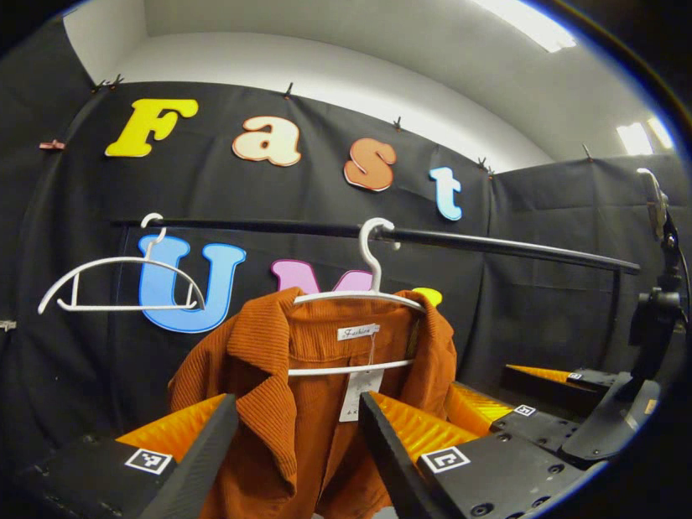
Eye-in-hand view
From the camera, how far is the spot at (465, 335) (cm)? Maybe 95.8 centimeters.
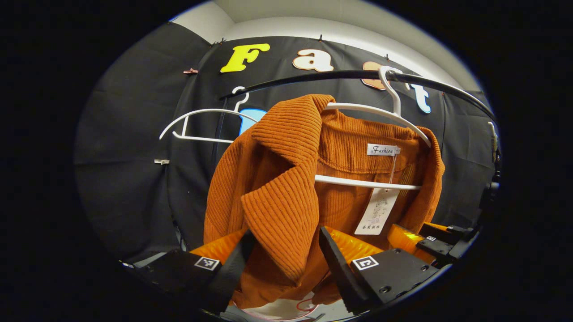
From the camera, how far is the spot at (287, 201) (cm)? Maybe 9.4 centimeters.
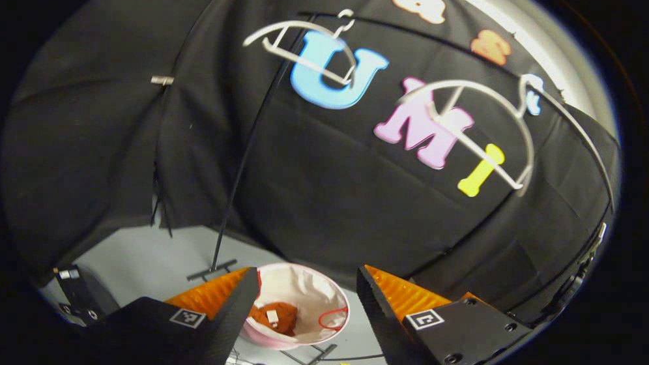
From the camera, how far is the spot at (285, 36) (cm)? Maybe 59.0 centimeters.
